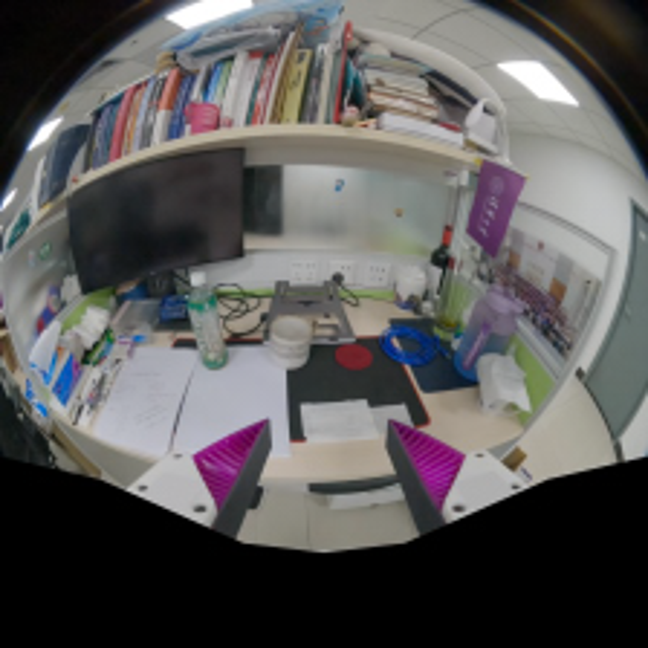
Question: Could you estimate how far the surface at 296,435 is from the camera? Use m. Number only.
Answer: 0.406

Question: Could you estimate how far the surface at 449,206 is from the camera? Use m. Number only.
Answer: 0.689

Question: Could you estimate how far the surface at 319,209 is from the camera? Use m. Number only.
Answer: 0.693

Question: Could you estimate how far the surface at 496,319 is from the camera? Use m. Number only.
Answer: 0.426

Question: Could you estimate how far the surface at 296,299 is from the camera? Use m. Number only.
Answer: 0.759

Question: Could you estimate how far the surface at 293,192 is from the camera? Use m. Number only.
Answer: 0.656

